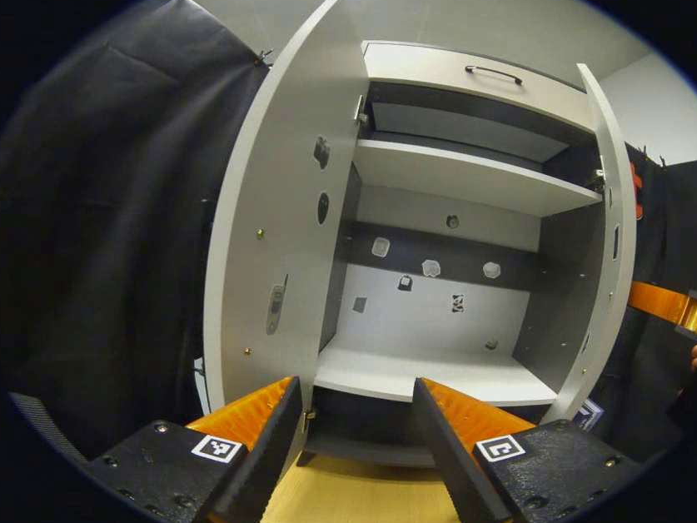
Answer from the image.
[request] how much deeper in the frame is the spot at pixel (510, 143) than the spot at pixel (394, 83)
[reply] Just about 12.7 cm.
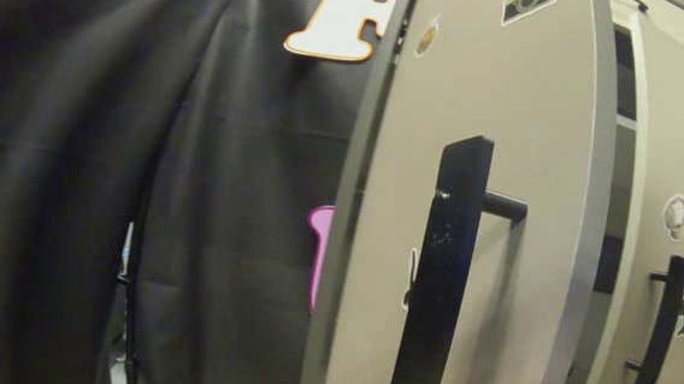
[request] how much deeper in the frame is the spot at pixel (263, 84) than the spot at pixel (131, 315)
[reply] Just about 13.8 cm.
